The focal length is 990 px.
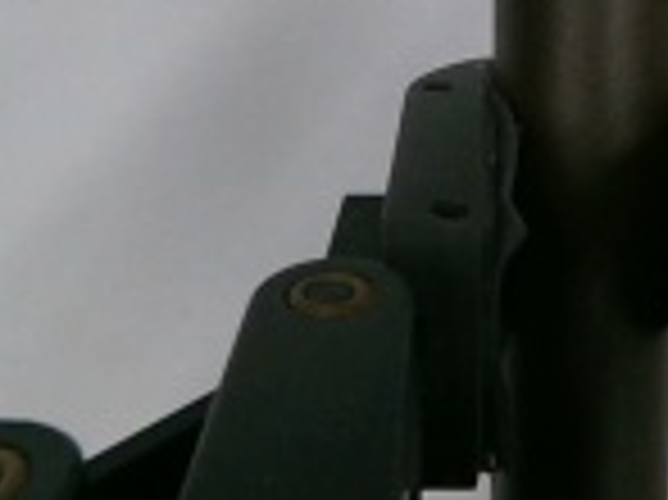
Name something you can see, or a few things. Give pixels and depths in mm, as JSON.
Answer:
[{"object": "comb", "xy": [593, 61], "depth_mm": 76}]

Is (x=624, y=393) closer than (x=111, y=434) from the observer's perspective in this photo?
Yes

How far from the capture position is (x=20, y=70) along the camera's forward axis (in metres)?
0.167

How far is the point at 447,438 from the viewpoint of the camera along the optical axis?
7.6 cm

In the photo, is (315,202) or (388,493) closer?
(388,493)

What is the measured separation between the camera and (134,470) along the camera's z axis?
0.074 m

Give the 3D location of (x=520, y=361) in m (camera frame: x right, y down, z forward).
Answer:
(0.017, 0.010, 0.087)

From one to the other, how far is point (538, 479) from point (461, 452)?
1.5 centimetres

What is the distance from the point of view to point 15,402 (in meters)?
0.181

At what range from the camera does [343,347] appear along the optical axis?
68mm

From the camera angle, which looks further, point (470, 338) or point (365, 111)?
point (365, 111)

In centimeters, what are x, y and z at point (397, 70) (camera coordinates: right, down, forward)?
(1.0, -2.9, 15.8)

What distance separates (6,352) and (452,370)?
0.122 m

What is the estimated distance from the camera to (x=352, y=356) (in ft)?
0.219

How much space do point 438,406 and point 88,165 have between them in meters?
0.108

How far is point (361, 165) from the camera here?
16.3cm

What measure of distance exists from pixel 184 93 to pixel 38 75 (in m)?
0.023

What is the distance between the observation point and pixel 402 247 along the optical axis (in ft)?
0.239
